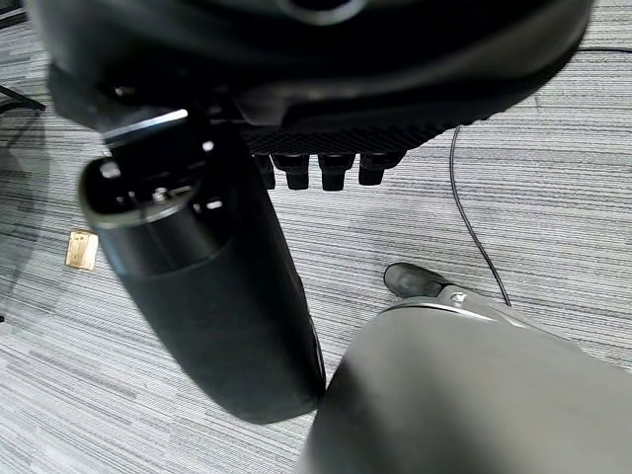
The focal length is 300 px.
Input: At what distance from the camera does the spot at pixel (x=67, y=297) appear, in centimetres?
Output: From the viewpoint of this photo, the spot at pixel (x=67, y=297) is 85.6 cm away.
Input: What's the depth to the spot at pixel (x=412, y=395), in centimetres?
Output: The distance from the camera to the spot at pixel (x=412, y=395) is 9.6 cm.
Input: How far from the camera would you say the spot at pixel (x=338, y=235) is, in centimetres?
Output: The spot at pixel (x=338, y=235) is at a depth of 62.9 cm.
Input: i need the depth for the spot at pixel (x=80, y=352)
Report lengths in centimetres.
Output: Along the camera's viewing axis, the spot at pixel (x=80, y=352) is 81.9 cm out.
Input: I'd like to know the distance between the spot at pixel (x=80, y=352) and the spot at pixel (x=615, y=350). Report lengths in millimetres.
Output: Between the spot at pixel (x=80, y=352) and the spot at pixel (x=615, y=350), the distance is 1195 mm.
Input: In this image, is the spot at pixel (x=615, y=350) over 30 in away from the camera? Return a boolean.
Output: False
